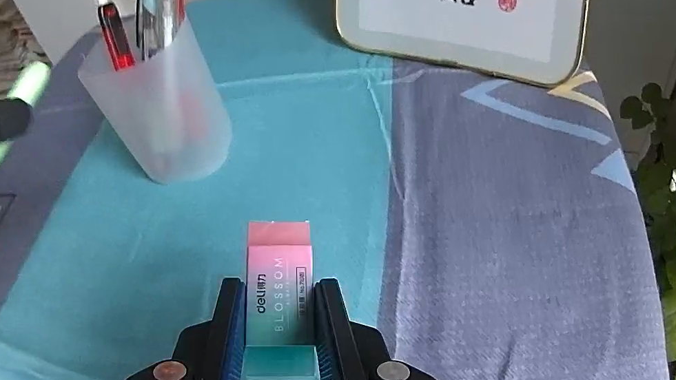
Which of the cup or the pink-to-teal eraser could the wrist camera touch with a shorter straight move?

the pink-to-teal eraser

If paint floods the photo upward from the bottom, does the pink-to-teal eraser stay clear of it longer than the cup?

no

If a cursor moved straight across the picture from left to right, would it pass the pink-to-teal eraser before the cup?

no

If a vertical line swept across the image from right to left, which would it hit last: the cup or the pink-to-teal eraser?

the cup

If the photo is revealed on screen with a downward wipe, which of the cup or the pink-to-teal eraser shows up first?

the cup

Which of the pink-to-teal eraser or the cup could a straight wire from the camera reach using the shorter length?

the pink-to-teal eraser

